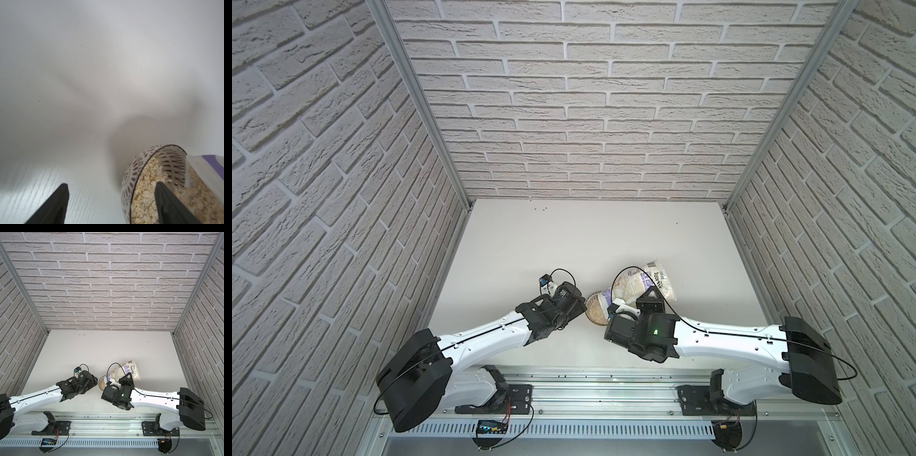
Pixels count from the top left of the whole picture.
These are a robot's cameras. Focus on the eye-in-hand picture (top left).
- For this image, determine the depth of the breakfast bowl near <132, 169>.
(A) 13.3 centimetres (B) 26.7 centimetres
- (A)
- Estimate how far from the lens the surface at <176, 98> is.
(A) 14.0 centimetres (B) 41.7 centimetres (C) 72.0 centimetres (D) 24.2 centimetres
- (D)
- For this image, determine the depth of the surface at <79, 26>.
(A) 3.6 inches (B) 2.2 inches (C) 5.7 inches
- (C)
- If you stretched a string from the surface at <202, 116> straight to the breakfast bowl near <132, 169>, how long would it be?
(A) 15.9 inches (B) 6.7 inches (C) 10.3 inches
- (C)
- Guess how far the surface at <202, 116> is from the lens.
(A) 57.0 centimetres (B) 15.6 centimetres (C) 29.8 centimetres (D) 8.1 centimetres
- (C)
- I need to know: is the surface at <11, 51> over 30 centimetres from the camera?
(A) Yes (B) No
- (B)
